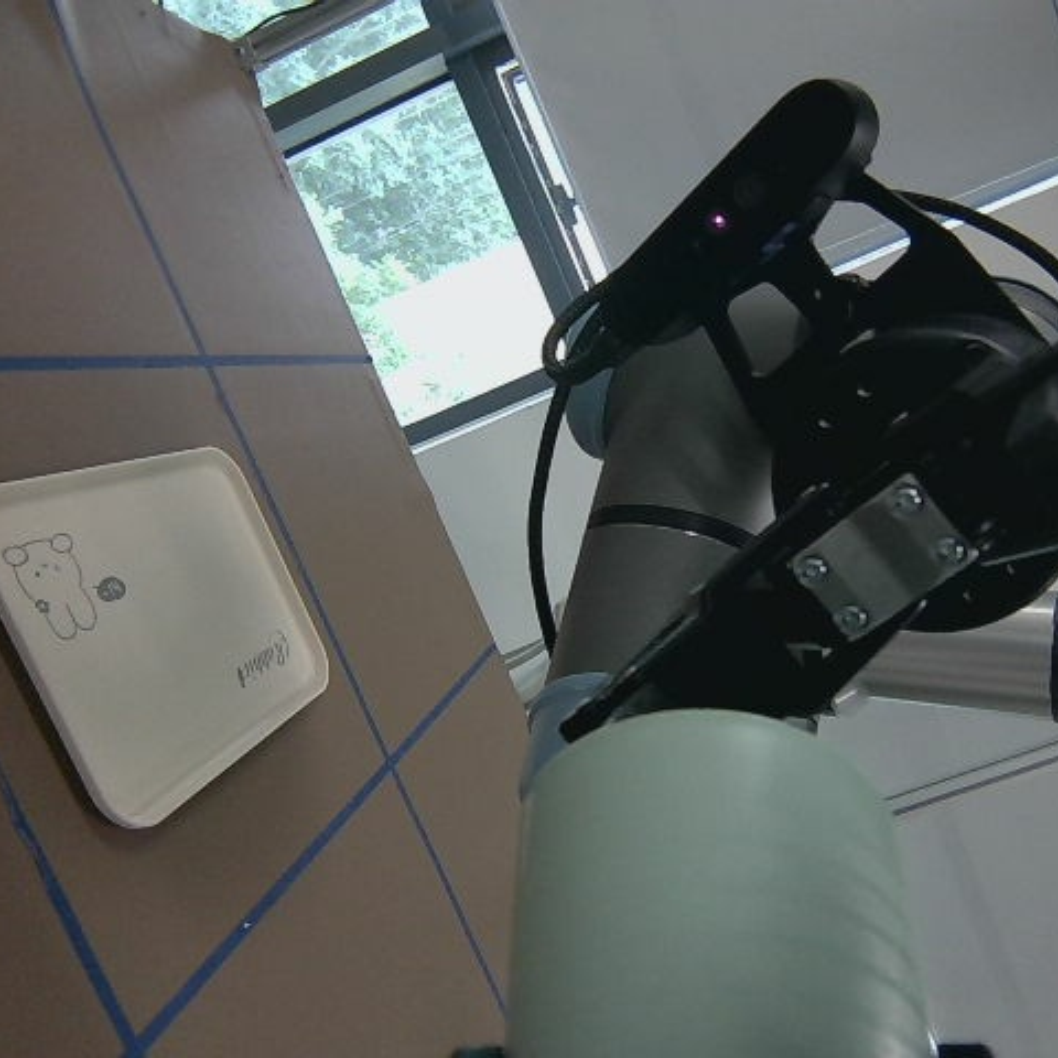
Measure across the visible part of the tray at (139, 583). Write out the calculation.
Real size ≈ 22.6 cm
Edges: (84, 470), (231, 764)
Size in the image = √((231 − 84)² + (764 − 470)²) = 329 px
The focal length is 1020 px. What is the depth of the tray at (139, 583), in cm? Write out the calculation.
Distance from the camera = focal length × real size / size in the image = 1020 × 22.6 / 329 = 70.1 cm
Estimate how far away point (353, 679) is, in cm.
94.8
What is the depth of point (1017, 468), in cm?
20.8
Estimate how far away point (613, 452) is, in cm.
35.3
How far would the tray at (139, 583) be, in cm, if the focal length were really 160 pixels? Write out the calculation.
Distance from the camera = focal length × real size / size in the image = 160 × 22.6 / 329 = 11.0 cm
